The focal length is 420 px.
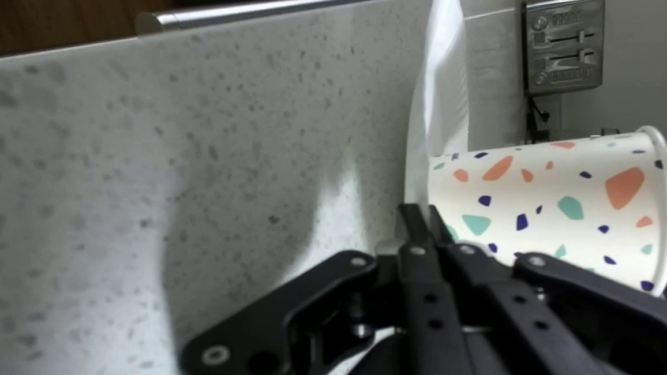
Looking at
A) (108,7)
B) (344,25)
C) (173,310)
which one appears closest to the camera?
(173,310)

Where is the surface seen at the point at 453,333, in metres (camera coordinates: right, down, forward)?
(0.024, 0.029, 0.085)

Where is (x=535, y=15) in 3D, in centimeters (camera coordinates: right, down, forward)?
(53.0, -45.3, 110.4)

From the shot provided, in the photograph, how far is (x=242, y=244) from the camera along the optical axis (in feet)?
0.38

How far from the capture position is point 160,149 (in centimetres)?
9.3

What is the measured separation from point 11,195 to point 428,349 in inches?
2.97

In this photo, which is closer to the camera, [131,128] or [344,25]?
[131,128]

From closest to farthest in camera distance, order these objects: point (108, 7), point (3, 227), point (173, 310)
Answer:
point (3, 227), point (173, 310), point (108, 7)

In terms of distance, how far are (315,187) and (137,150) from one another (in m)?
0.07

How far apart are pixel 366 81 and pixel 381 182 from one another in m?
0.05

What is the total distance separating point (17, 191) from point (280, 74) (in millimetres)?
82

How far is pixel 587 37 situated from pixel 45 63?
4.130ft

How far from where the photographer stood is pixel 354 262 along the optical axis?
11.8cm

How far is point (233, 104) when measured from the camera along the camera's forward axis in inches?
4.50

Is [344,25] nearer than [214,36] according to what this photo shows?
No

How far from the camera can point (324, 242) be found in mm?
158

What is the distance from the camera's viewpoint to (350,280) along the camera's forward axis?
111mm

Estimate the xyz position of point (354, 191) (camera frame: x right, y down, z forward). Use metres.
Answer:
(0.009, 0.002, 0.182)

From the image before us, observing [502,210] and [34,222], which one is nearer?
[34,222]

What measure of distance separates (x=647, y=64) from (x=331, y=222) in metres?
1.44

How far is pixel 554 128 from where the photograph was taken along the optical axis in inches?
54.57

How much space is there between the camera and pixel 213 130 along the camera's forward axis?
0.11 meters

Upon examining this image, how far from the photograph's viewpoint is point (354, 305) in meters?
0.12
